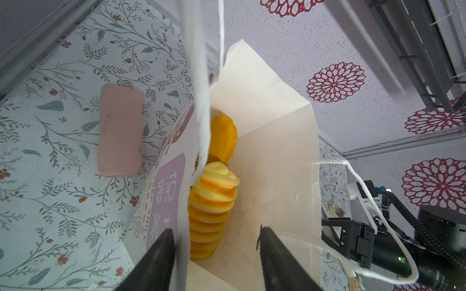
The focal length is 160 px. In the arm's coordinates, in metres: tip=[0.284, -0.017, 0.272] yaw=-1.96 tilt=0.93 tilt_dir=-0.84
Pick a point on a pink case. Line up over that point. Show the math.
Pink case: pixel (120, 131)
Where the gripper would land: (145, 216)
Offset right in the image ~ -0.067 m
Offset up in the image ~ 0.139 m
Image right, in the arm's axes = (cos(yaw), sin(yaw)) = (cos(-1.96), sin(-1.96)) = (-0.379, -0.925)
Image up, in the arm's axes = (-sin(yaw), cos(yaw)) = (0.925, -0.379)
Move = offset right * image right + offset up * image up = -0.067 * (-0.379, -0.925) + 0.139 * (0.925, -0.379) = (0.154, 0.009) m
Goal = tip + move = (0.284, -0.017) + (0.154, 0.009) = (0.438, -0.008) m
Distance to move = sqrt(0.154**2 + 0.009**2) = 0.154 m
Lined up before the move (within 0.02 m)? 0.154 >= 0.02, so no
